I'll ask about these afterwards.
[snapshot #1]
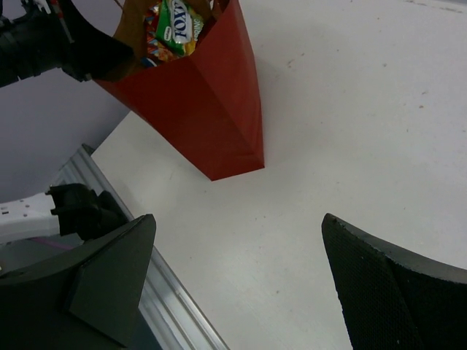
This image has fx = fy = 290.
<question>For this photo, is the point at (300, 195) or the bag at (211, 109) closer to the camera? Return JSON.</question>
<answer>{"result": "bag at (211, 109)"}</answer>
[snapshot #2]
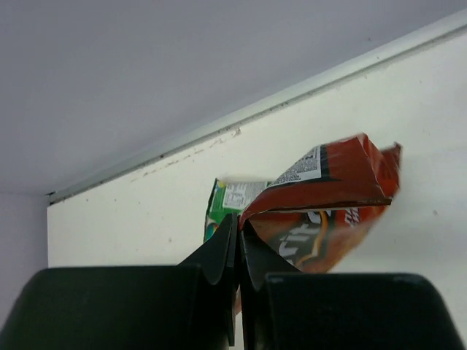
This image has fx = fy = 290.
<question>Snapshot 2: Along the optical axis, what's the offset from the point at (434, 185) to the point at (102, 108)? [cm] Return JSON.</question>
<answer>{"result_cm": 10.8}</answer>
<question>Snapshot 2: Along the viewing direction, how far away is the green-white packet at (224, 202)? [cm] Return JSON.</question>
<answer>{"result_cm": 43.6}</answer>
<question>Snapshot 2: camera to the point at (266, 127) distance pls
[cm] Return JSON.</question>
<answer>{"result_cm": 46.0}</answer>
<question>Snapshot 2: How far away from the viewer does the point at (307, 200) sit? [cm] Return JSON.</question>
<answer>{"result_cm": 12.3}</answer>
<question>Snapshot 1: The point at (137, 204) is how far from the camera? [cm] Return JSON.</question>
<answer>{"result_cm": 62.2}</answer>
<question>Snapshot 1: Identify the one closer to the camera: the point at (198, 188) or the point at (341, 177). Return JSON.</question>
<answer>{"result": "point at (341, 177)"}</answer>
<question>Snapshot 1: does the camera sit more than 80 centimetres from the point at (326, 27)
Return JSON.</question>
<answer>{"result": false}</answer>
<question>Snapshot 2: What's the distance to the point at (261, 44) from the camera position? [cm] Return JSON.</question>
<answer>{"result_cm": 35.7}</answer>
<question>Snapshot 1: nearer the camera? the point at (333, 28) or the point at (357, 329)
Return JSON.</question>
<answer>{"result": "point at (357, 329)"}</answer>
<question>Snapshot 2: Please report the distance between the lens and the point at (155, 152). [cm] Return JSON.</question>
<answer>{"result_cm": 59.6}</answer>
